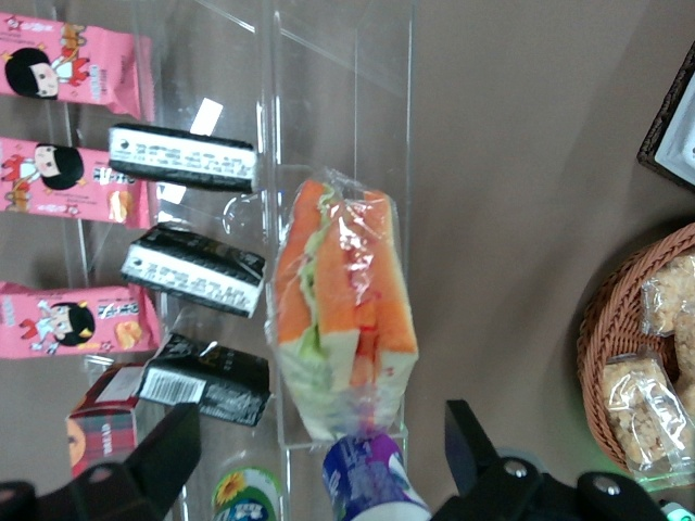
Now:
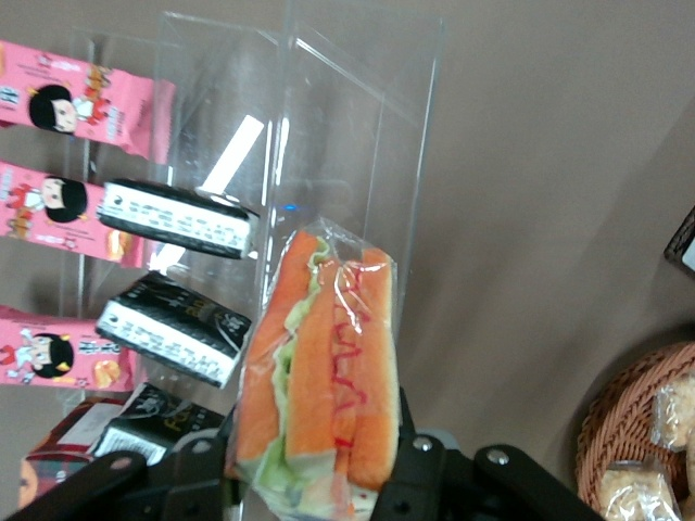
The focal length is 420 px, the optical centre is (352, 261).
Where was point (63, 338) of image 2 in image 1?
[81, 304]
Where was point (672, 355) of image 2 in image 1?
[654, 248]
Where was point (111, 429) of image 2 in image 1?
[151, 369]
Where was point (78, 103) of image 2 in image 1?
[57, 65]
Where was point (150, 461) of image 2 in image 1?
[192, 396]
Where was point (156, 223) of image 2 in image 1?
[165, 162]
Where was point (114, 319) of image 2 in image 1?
[138, 262]
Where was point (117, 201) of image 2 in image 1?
[124, 145]
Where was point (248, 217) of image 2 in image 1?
[252, 147]
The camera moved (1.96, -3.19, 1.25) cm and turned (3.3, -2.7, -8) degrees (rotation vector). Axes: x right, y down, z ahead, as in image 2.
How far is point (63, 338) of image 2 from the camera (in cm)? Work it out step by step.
Same point in image 1: (81, 304)
Lens distortion: small
Without the rotation = (81, 304) rotated by (-3.3, 2.7, 8) degrees = (102, 291)
Disparity in y = 291 − 338 = -47 px
Pixels from centre = 291 − 261 = 30 px
Depth = (focal length × move down − pixels from centre × move ahead) / disparity = (420 × (-3.19) − 30 × 1.25) / (-47) = (-1339.8 − 37.5) / (-47) = -1377.3 / (-47) = 29.3 cm
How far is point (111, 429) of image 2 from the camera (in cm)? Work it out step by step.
Same point in image 1: (151, 369)
Lens distortion: small
Without the rotation = (151, 369) rotated by (-3.3, 2.7, 8) degrees = (158, 365)
Disparity in y = 365 − 429 = -64 px
Pixels from centre = 365 − 261 = 104 px
Depth = (focal length × move down − pixels from centre × move ahead) / disparity = (420 × (-3.19) − 104 × 1.25) / (-64) = (-1339.8 − 130) / (-64) = -1469.8 / (-64) = 23.0 cm
